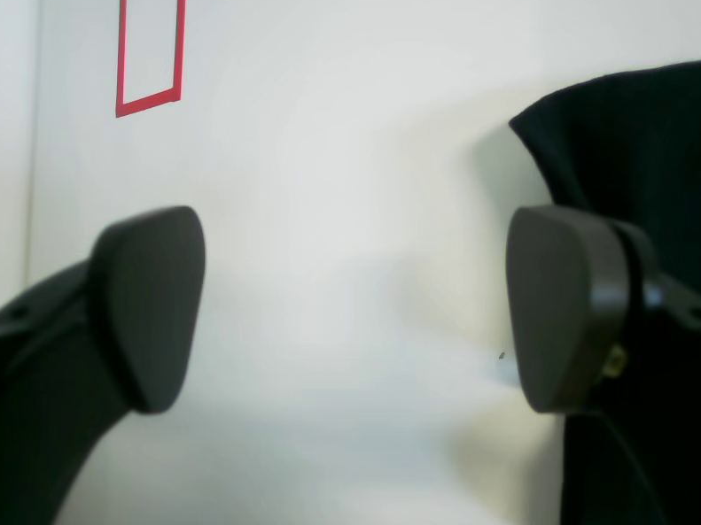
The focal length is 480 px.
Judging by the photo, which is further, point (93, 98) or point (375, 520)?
point (93, 98)

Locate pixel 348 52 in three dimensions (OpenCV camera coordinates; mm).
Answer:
(-1, -113, 262)

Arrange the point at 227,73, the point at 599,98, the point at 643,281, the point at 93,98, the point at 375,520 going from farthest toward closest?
the point at 93,98 → the point at 227,73 → the point at 375,520 → the point at 599,98 → the point at 643,281

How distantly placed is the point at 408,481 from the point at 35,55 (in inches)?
19.98

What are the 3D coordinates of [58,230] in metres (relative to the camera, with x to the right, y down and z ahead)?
(-0.262, -0.029, 0.442)

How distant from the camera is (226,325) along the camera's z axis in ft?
1.01

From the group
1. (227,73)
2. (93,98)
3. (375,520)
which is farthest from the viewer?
(93,98)

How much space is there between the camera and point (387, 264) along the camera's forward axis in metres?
0.24

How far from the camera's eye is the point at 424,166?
22.8 cm

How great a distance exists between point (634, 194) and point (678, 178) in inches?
0.56

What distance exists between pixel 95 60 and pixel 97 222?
0.15 meters

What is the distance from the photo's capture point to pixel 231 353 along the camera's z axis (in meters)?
0.30

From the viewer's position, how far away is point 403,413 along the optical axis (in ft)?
0.74

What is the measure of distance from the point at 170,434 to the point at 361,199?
22.1 cm

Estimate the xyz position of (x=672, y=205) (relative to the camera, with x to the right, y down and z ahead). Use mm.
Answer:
(111, -20, 161)

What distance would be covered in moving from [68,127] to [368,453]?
1.311ft

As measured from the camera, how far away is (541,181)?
19.3 centimetres

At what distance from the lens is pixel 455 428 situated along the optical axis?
0.682ft

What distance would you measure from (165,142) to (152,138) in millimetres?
17

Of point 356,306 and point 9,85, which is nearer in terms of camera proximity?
point 356,306

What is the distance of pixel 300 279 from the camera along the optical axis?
0.889ft

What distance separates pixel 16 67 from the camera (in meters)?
0.45

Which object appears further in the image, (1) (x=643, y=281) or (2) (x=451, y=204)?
(2) (x=451, y=204)
